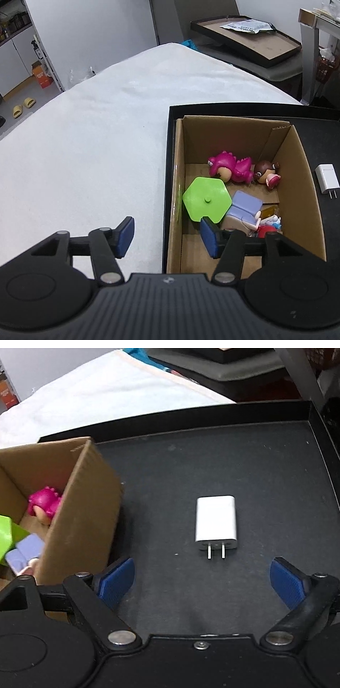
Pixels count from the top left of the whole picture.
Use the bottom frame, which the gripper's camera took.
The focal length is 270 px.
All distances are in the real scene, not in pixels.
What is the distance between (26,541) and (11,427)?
17.27 inches

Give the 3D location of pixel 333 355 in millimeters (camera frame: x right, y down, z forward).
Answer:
(320, -324, 386)

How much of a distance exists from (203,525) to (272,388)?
54.0 cm

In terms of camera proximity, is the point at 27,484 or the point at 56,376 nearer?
the point at 27,484

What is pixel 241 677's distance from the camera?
46mm

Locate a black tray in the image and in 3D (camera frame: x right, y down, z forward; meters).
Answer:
(265, 460), at (0.109, -0.066, 0.287)

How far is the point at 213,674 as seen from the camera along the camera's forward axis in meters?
0.048

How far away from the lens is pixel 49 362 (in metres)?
1.276

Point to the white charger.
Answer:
(215, 521)

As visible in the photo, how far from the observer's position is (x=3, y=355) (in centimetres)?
110.7

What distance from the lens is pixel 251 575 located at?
22.3 cm

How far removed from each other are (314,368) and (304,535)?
436 mm

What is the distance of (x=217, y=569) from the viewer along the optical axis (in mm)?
234

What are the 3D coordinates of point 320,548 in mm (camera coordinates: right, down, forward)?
(137, 30, 217)

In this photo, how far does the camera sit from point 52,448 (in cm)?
24.1

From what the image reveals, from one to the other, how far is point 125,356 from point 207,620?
645 millimetres

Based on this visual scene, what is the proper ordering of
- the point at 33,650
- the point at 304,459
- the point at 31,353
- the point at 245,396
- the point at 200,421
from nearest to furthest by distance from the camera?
the point at 33,650
the point at 304,459
the point at 200,421
the point at 245,396
the point at 31,353

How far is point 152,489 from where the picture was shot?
30.5 cm

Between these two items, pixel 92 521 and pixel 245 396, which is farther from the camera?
pixel 245 396
